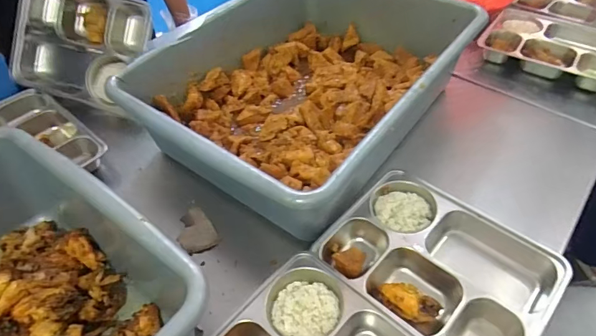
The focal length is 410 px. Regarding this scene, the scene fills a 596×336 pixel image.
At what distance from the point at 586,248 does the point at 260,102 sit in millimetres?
1322

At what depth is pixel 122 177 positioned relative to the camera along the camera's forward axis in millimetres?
813

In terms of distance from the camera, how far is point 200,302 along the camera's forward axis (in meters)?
0.414

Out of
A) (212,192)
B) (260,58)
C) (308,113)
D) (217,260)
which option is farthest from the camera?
(260,58)

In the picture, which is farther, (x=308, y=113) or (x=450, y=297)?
(x=308, y=113)

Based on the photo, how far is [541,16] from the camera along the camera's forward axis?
100.8cm

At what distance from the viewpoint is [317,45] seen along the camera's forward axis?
3.267 feet

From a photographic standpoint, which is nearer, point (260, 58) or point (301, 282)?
point (301, 282)

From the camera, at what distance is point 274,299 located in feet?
1.793

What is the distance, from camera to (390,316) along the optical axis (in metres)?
0.498

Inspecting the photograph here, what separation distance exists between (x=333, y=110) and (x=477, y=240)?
13.40 inches

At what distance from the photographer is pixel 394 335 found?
1.632ft

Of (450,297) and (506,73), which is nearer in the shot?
(450,297)

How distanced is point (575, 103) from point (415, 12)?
1.286 feet

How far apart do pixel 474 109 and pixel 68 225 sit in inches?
30.66

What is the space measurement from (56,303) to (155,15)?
3.162 feet

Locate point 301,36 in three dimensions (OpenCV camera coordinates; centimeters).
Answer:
(1.0, -32.3, 99.4)

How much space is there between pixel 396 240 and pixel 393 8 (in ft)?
1.852

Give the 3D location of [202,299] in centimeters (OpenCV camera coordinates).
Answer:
(-9.6, 13.1, 41.6)

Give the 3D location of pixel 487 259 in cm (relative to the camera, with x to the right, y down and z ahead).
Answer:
(27.5, 13.1, 59.3)

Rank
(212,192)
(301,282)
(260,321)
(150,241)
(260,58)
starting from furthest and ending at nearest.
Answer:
(260,58) > (212,192) > (301,282) > (260,321) > (150,241)

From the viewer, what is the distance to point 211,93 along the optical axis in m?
0.849

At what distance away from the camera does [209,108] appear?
81.9cm
